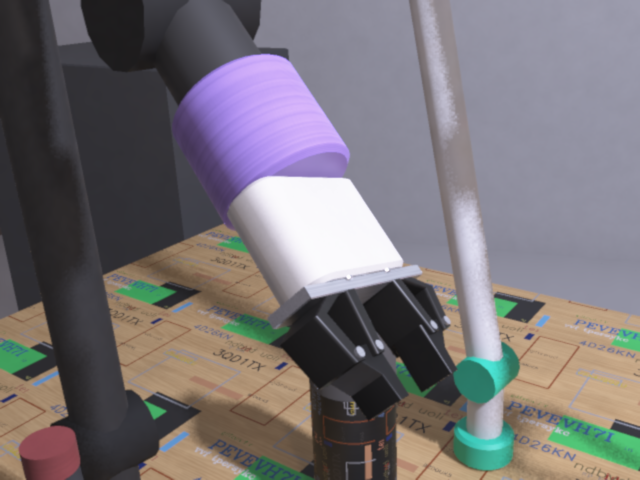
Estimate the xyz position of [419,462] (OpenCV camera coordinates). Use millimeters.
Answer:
(116, 259, 823)

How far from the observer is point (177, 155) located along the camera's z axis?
5.425ft

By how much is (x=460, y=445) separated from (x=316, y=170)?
0.570 meters

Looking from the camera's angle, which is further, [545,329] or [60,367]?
[545,329]

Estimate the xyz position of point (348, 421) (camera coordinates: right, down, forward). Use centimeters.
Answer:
(2.7, 17.5, 68.2)

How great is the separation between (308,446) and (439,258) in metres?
2.728

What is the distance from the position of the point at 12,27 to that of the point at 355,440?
1.535 feet

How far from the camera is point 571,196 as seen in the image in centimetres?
336.5

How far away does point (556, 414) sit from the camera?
0.899 metres

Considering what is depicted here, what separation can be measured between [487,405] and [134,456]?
388 millimetres

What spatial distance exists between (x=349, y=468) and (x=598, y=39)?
288.6cm

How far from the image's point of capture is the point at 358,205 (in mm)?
349

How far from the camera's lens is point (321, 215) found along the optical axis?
317 millimetres

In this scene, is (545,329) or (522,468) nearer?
(522,468)

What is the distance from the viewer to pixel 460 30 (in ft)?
10.706

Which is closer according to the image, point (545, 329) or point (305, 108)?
point (305, 108)

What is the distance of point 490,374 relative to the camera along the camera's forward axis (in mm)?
756

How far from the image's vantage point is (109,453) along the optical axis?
1.959ft

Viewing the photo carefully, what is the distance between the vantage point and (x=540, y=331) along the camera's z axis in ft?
3.610

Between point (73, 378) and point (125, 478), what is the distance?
0.109m

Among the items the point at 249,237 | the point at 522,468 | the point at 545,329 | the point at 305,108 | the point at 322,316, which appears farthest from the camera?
the point at 545,329

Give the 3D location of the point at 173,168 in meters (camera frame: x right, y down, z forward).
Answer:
(-0.344, -0.168, 1.661)

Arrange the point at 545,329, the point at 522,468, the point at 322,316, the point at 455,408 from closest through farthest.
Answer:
the point at 322,316 → the point at 522,468 → the point at 455,408 → the point at 545,329
